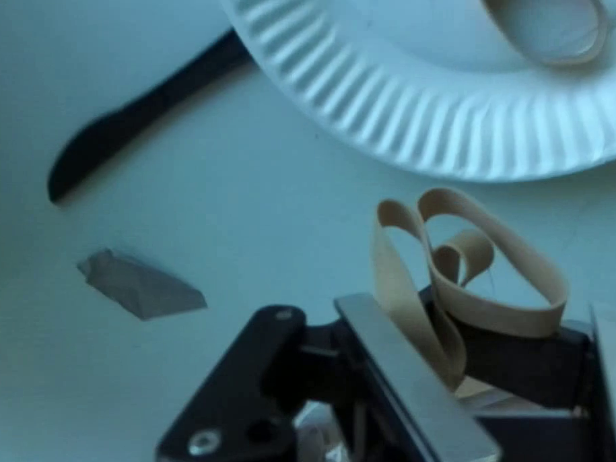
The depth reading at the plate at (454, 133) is 0.196 meters.
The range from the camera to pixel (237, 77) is 0.227 meters.
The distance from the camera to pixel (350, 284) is 0.255 meters.
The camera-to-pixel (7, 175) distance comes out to 0.286 meters.
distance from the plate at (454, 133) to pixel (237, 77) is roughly 0.100 meters
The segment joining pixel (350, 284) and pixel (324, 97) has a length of 0.101 meters.
